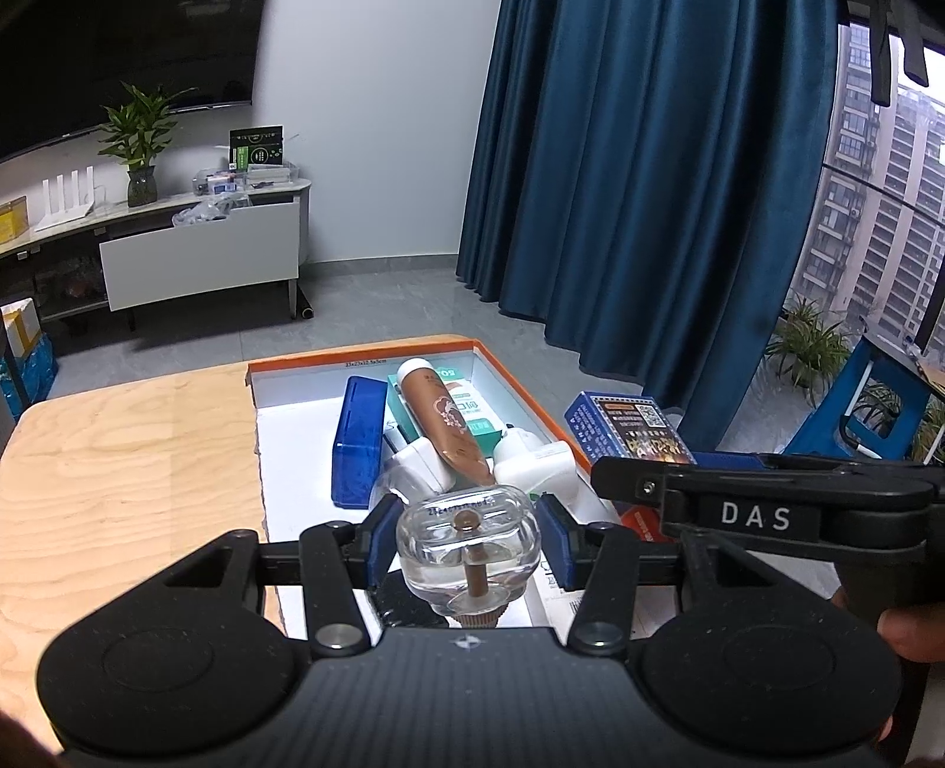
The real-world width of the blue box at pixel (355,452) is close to 3.1 cm.
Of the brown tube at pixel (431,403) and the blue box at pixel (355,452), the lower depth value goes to the blue box.
